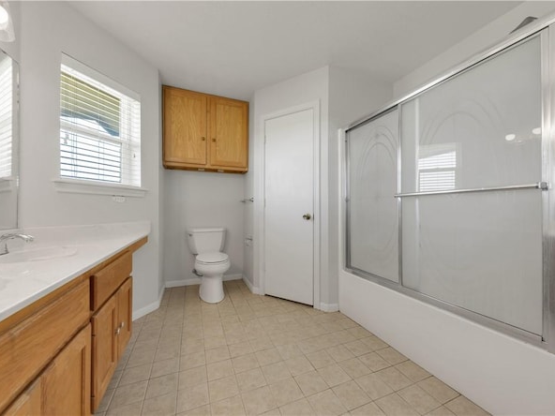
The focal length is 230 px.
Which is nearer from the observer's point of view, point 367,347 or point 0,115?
point 0,115

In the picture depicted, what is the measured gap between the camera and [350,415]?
1126 mm

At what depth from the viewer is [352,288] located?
2.10 metres

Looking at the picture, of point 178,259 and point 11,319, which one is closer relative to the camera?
point 11,319

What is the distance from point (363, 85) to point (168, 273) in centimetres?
311

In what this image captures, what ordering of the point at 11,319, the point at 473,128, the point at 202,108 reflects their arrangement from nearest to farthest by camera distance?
the point at 11,319, the point at 473,128, the point at 202,108

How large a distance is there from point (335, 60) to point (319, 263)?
6.38ft

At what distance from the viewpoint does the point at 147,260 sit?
2.18 meters

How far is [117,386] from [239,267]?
77.8 inches

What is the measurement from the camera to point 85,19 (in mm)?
1674

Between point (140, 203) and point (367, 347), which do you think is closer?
point (367, 347)

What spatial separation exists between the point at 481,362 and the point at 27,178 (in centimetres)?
272

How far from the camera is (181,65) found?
7.27 feet

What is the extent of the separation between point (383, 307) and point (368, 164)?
118 centimetres

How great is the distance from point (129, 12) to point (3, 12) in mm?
859

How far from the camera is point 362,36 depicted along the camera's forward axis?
1856mm

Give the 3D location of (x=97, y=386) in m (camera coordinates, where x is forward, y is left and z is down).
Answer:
(1.01, 0.78, 0.77)

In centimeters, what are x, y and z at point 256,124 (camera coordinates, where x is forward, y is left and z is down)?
(271, 25, -98)

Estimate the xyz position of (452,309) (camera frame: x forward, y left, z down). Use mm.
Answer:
(1327, -1008, 586)

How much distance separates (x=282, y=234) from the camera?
100 inches

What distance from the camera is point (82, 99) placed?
1.69 metres

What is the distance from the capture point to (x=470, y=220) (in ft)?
4.23

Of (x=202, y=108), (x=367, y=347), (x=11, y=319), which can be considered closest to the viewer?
(x=11, y=319)
